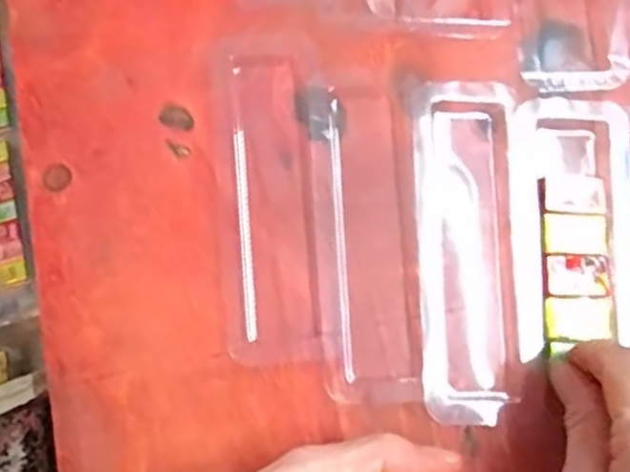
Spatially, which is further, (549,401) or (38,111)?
(38,111)

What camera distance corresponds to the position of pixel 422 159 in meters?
0.300

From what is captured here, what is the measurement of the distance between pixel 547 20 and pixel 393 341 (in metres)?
0.154

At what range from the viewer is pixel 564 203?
0.292 meters

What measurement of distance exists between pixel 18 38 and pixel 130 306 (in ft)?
0.429

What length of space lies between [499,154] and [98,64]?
176 millimetres

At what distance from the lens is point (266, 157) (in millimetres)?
301

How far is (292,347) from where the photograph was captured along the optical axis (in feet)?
0.930

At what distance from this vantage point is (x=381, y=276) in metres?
0.294

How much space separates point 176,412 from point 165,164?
10.2cm

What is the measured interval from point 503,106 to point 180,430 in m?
0.187

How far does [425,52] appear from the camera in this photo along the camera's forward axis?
1.003 ft

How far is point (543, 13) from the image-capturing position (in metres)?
0.309

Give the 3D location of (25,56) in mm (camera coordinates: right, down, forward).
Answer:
(-127, -79, 312)

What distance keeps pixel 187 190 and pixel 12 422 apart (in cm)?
22.7

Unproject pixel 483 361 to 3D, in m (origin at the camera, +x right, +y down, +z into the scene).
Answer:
(0.067, 0.050, 0.282)

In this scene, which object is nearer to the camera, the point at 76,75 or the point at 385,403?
the point at 385,403

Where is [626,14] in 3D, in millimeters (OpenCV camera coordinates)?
(134, -95, 306)

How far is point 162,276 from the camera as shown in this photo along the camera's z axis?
0.293 m

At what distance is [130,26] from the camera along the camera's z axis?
0.313 meters
